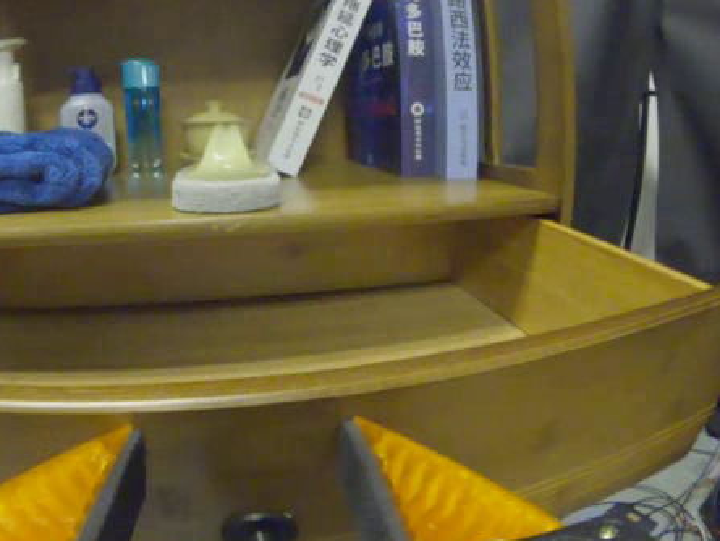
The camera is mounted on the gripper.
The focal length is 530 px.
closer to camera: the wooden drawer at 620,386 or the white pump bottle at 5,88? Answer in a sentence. The nearer one is the wooden drawer.
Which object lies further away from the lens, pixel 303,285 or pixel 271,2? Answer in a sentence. Pixel 271,2 is the farther one.
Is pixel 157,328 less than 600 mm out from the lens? Yes.
